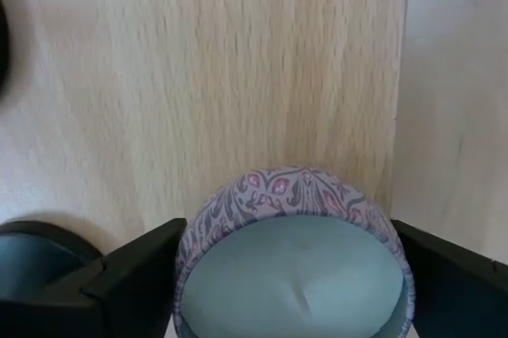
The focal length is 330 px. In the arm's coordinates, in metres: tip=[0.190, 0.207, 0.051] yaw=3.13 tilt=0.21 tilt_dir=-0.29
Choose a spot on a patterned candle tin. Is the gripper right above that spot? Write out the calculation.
Patterned candle tin: pixel (291, 262)
Going straight down, the gripper lands at: (286, 231)
Error right in the picture ~ 0.004 m
Error up in the picture ~ 0.007 m, ignoring height (the point only appears below the landing spot because of the viewpoint)
Picture right, in the arm's axes = (cos(yaw), sin(yaw)) = (cos(3.13), sin(3.13)) = (-1.000, 0.012)
Picture up, in the arm's axes = (-sin(yaw), cos(yaw)) = (-0.012, -1.000)
Move = error right * picture right + error up * picture up = 0.004 * (-1.000, 0.012) + 0.007 * (-0.012, -1.000) = (-0.004, -0.007) m
Target = tip + move = (0.190, 0.207) + (-0.004, -0.007) = (0.186, 0.200) m
Distance to move = sqrt((-0.004)**2 + (-0.007)**2) = 0.008 m
Lined up (within 0.02 m)? 0.008 < 0.02, so yes
